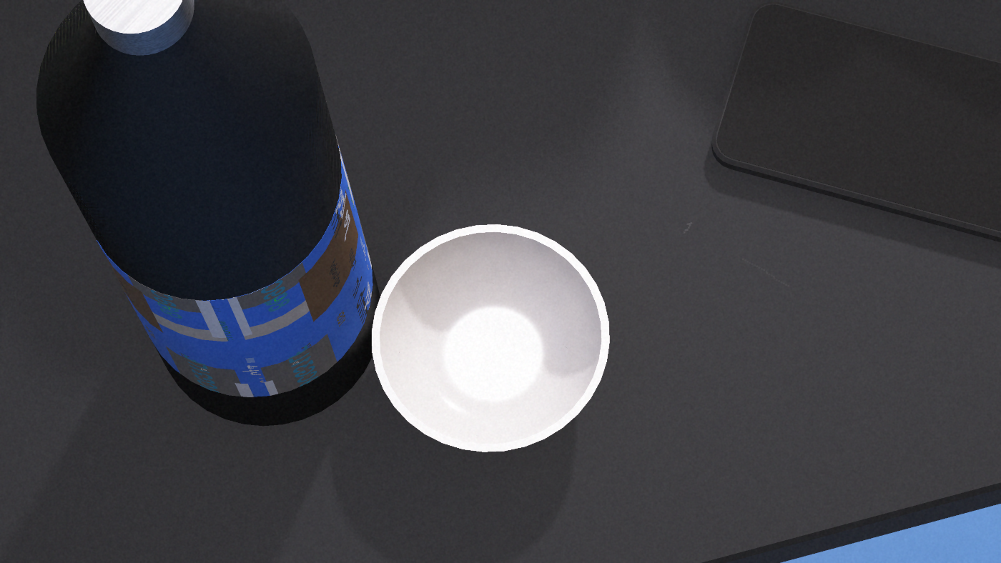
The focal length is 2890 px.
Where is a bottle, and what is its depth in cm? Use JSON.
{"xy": [216, 196], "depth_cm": 88.1}
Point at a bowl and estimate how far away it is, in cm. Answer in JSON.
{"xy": [490, 338], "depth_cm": 110.8}
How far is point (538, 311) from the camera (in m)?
1.110
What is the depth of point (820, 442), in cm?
109.3
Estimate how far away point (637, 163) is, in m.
1.132
